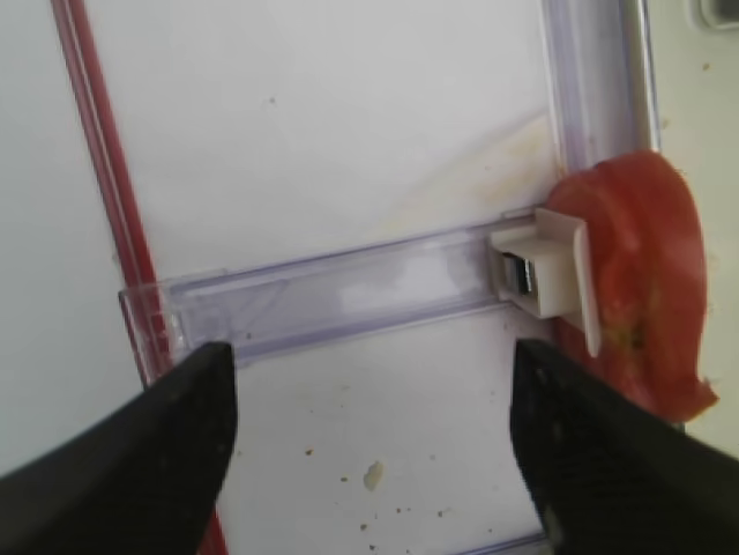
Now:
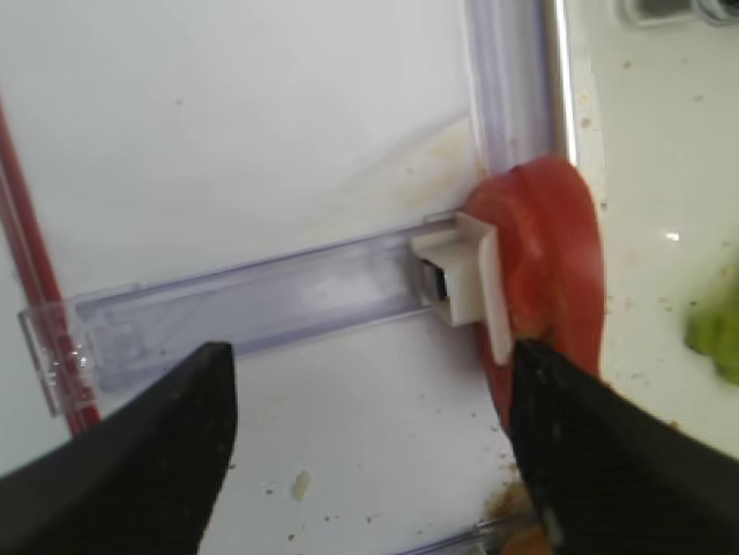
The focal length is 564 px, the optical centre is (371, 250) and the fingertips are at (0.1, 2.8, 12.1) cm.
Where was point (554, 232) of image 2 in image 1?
[651, 225]
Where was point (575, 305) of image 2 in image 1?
[673, 298]
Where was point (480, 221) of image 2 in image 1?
[565, 215]
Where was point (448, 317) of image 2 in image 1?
[535, 309]
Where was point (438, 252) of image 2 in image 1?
[519, 246]
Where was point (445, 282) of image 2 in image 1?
[527, 276]
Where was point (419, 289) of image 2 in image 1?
[497, 284]
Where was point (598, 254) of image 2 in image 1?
[699, 246]
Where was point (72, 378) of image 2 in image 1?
[163, 357]
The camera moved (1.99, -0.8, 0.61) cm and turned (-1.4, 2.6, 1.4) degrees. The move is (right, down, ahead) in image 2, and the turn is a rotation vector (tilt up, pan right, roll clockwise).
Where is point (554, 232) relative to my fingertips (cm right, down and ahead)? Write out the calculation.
Match in image 1: (651, 225)
Lens distortion: small
With the camera's turn undone = (651, 225) rotated by (1.4, -2.6, -1.4) degrees = (619, 205)
Shift in x = 619 - 554 = 65 px
Pixels from centre = 619 - 371 = 248 px
Depth = (focal length · move right - pixels from centre · move ahead) / shift = (564 · 1.99 - 248 · 0.61) / 65 = (1122.36 - 151.28) / 65 = 971.08 / 65 = 14.9 cm
Right of the camera = (x - centre x) · depth / focal length = (554 - 371) · 14.9 / 564 = 4.8 cm
Down from the camera = (y - centre y) · depth / focal length = (232 - 250) · 14.9 / 564 = -0.5 cm
Offset = (right, down, depth) - fingertips = (4.8, -0.5, 14.9) - (0.1, 2.8, 12.1) = (4.7, -3.3, 2.8) cm
If I closed now, would that point be between the fingertips? no
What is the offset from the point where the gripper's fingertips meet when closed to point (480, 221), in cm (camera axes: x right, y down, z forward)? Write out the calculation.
Match in image 1: (565, 215)
Lens distortion: small
With the camera's turn undone = (565, 215) rotated by (1.4, -2.6, -1.4) degrees = (536, 197)
Shift in x = 536 - 480 = 56 px
Pixels from centre = 536 - 371 = 165 px
Depth = (focal length · move right - pixels from centre · move ahead) / shift = (564 · 1.99 - 165 · 0.61) / 56 = (1122.36 - 100.65) / 56 = 1021.71 / 56 = 18.2 cm
Right of the camera = (x - centre x) · depth / focal length = (480 - 371) · 18.2 / 564 = 3.5 cm
Down from the camera = (y - centre y) · depth / focal length = (221 - 250) · 18.2 / 564 = -0.9 cm
Offset = (right, down, depth) - fingertips = (3.5, -0.9, 18.2) - (0.1, 2.8, 12.1) = (3.4, -3.7, 6.1) cm
If I closed now, would that point be between the fingertips? no
